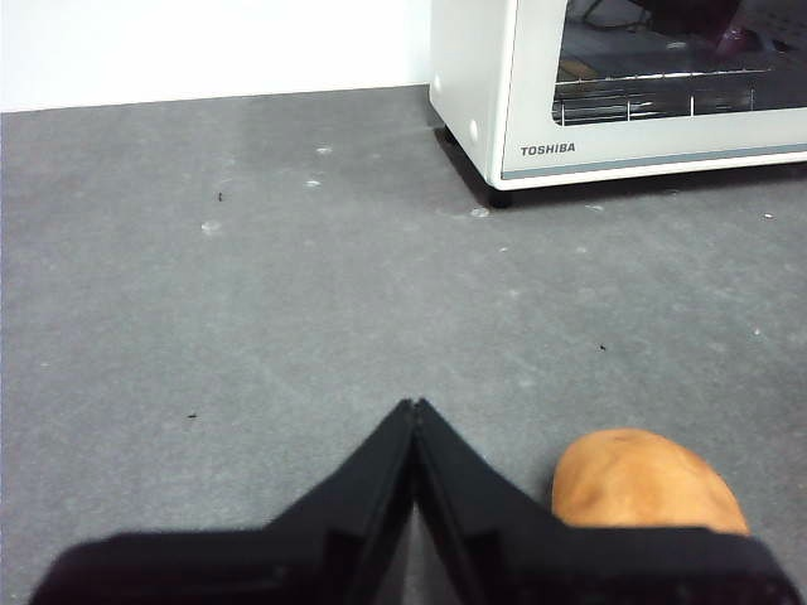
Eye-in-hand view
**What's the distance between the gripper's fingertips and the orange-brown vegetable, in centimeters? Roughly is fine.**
10

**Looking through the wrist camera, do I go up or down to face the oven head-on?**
up

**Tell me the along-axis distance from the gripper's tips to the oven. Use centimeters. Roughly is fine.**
32

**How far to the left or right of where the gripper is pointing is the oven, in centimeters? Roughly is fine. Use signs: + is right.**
+15

